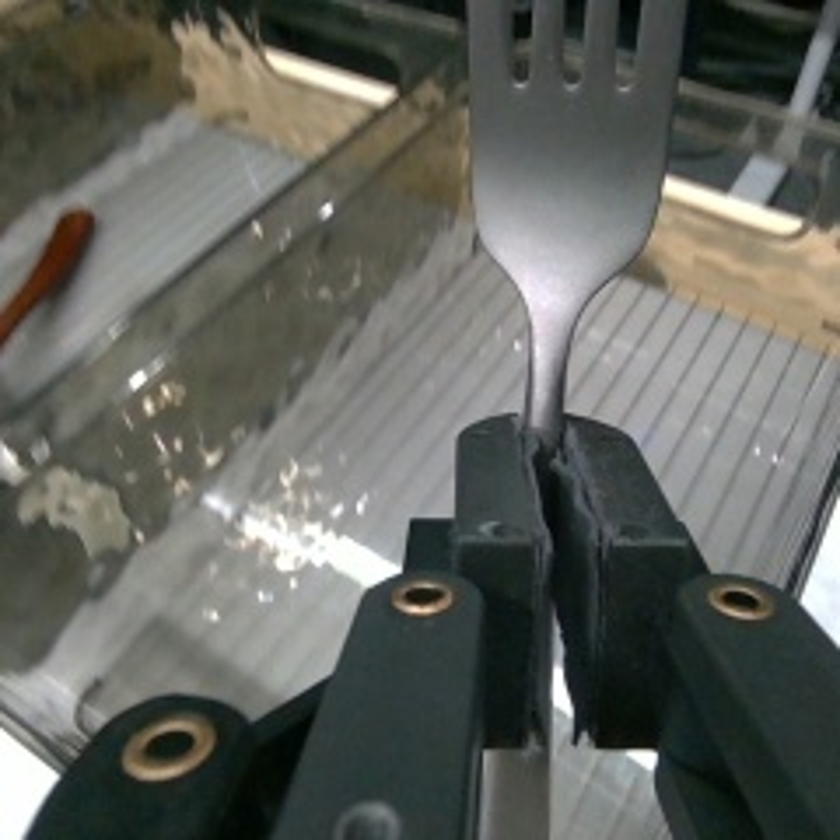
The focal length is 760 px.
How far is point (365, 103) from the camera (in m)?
0.331
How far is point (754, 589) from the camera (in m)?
0.071
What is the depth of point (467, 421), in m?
0.266
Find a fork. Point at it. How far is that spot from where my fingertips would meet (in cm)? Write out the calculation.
Where the fingertips would meet: pixel (521, 464), depth ≈ 11.2 cm
Fork: pixel (572, 159), depth ≈ 9.2 cm
Forward = object depth - fingertip depth = 9.2 - 11.2 = -2.0 cm
Right of the fingertips ≈ 0.5 cm
Down from the fingertips ≈ -3.8 cm
Distance = √(forward² + right² + down²) = √((-2.0)² + 0.5² + (-3.8)²) = 4.3 cm
